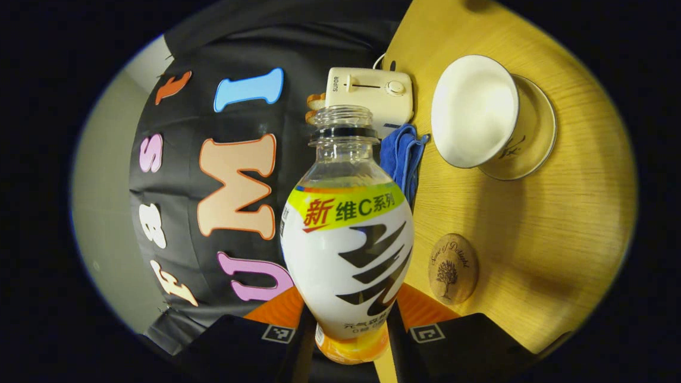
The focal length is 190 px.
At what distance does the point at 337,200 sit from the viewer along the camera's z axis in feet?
0.231

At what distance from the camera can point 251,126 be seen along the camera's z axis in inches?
23.08

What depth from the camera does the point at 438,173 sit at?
24.4 cm

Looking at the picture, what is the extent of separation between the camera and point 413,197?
321mm

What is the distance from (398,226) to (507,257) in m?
0.122

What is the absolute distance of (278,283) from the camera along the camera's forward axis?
0.646 m

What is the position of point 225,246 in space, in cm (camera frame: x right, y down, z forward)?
(-45.7, 23.7, 62.3)

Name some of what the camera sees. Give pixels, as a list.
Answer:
- teacup (475, 118)

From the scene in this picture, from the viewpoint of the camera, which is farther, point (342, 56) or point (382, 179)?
point (342, 56)

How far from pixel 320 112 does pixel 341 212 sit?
2.18 inches

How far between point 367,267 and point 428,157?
0.260 metres

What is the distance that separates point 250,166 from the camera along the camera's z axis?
23.45 inches

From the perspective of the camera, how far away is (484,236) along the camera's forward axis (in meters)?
0.137

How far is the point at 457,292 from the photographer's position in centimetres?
15.6

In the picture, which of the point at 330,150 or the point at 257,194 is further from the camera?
the point at 257,194

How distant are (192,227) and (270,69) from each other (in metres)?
0.774

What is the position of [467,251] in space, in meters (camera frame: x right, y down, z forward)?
(0.132, 0.071, 0.157)

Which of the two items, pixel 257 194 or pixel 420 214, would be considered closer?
pixel 420 214
